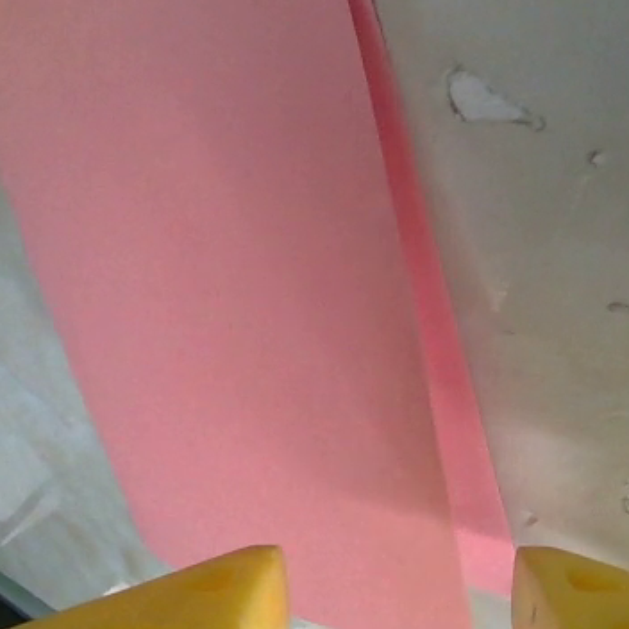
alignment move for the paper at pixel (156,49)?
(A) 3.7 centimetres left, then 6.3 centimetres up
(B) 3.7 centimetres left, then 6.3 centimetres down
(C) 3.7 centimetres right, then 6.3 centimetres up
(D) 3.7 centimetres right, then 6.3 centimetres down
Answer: (A)
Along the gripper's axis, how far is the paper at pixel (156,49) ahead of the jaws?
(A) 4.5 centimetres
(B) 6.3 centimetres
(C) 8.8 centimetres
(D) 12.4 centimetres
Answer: (A)
